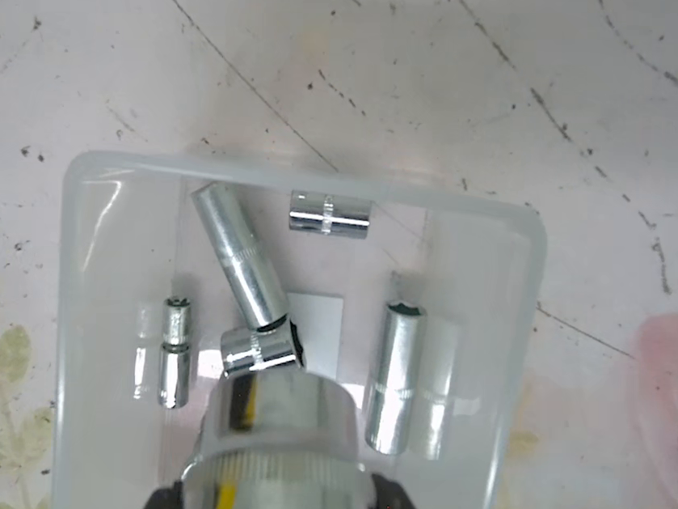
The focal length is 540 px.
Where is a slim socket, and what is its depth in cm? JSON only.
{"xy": [174, 353], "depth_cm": 19.9}
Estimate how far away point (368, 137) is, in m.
0.188
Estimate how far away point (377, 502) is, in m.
0.086
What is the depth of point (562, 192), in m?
0.185
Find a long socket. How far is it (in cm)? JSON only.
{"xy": [238, 268], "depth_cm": 19.1}
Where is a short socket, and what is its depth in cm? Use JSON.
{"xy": [327, 215], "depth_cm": 18.6}
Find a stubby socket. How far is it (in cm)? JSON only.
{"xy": [258, 349], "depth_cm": 20.0}
